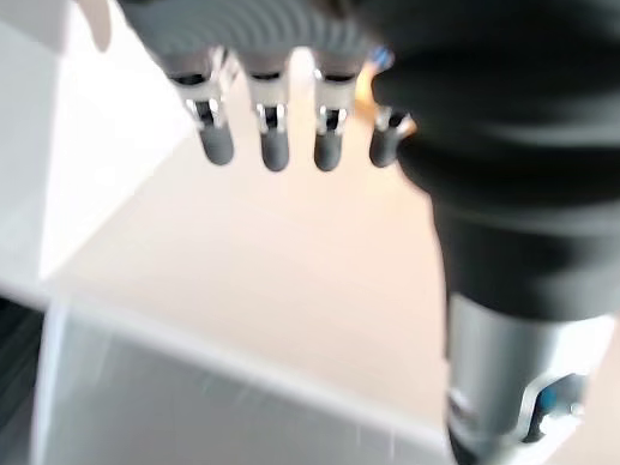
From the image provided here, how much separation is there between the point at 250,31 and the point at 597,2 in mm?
54

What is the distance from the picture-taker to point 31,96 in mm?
145

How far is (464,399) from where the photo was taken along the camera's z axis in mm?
93

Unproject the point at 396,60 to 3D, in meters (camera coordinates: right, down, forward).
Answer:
(0.014, -0.028, 0.065)

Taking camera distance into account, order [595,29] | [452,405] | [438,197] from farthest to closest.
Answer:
[452,405], [438,197], [595,29]

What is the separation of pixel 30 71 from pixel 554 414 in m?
0.19

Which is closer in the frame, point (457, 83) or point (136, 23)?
point (457, 83)

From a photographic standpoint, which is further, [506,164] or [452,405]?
[452,405]

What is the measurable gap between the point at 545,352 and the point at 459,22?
6.4 cm

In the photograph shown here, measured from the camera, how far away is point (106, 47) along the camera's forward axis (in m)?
0.16

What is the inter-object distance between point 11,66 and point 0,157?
39mm

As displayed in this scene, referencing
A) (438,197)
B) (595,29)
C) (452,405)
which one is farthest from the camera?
(452,405)

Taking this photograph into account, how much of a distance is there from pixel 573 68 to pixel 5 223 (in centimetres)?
21.2

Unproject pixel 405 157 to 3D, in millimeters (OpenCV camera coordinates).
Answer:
(18, -14, 73)

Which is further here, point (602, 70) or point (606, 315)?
point (606, 315)

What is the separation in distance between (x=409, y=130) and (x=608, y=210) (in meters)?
0.04

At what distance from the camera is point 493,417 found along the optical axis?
0.09 meters

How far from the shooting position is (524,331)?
7.5 cm

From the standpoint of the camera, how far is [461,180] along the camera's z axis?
64mm

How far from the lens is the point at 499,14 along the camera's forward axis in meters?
0.05

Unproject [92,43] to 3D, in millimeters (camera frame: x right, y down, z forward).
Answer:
(-80, -69, 150)

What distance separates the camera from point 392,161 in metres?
0.17

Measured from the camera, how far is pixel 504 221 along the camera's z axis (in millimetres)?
63
